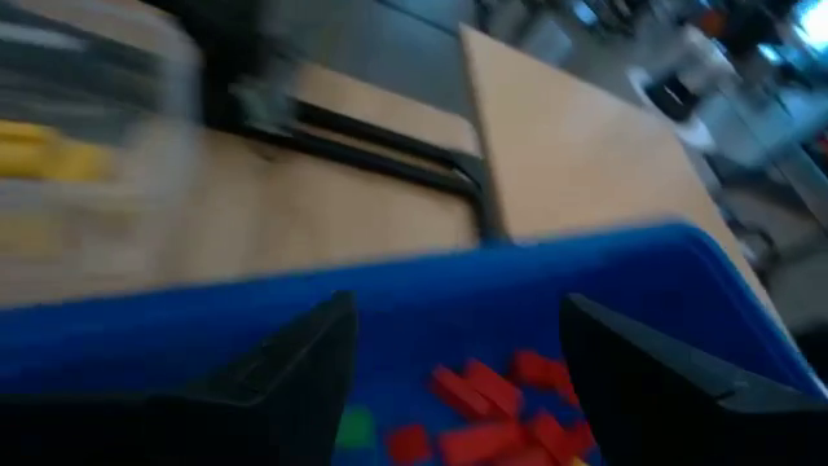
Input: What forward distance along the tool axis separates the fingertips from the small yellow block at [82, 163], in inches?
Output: About 11.7 inches
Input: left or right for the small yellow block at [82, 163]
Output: Left
